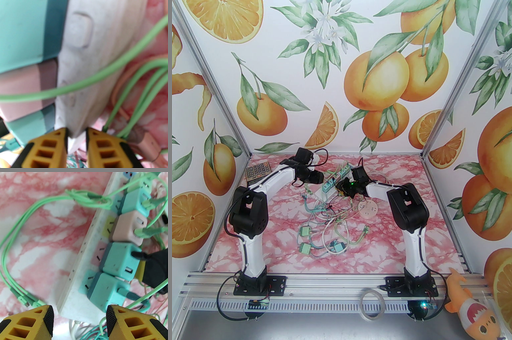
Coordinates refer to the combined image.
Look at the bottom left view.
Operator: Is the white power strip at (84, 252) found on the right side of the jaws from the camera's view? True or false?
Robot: true
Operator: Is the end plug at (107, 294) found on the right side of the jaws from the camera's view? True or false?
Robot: true
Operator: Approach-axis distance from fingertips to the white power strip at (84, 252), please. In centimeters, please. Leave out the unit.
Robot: 8.5
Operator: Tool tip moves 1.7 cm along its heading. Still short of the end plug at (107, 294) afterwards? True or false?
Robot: true
